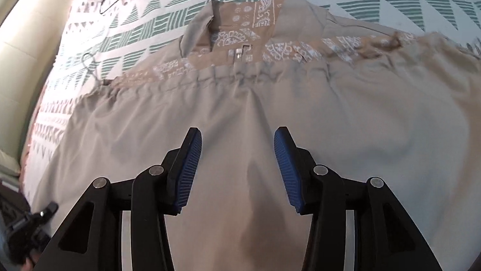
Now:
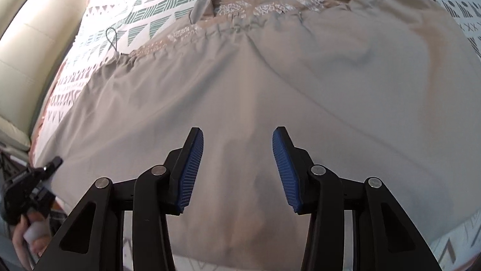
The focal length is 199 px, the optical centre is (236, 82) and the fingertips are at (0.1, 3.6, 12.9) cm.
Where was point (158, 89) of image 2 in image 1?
[141, 147]
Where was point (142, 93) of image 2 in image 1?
[124, 147]
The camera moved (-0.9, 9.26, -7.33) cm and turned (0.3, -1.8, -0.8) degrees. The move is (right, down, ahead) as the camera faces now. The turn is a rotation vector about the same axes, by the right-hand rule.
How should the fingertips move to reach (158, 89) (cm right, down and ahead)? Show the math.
In image 1: (141, 147)
Lens distortion: too large to triangulate
Estimated depth ~ 29.5 cm
Right of the camera ~ -12.2 cm
Down from the camera ~ 1.1 cm
Offset = (right, down, depth) - fingertips = (-12.2, 1.1, 29.5) - (0.1, 3.6, 12.9) = (-12.3, -2.5, 16.6) cm
If I closed now, would that point be between the fingertips? no
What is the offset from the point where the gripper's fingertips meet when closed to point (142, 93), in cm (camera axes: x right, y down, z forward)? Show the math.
In image 1: (124, 147)
Lens distortion: too large to triangulate
Estimated depth ~ 30.4 cm
Right of the camera ~ -15.6 cm
Down from the camera ~ 1.8 cm
Offset = (right, down, depth) - fingertips = (-15.6, 1.8, 30.4) - (0.1, 3.6, 12.9) = (-15.7, -1.8, 17.5) cm
If I closed now, would that point be between the fingertips? no
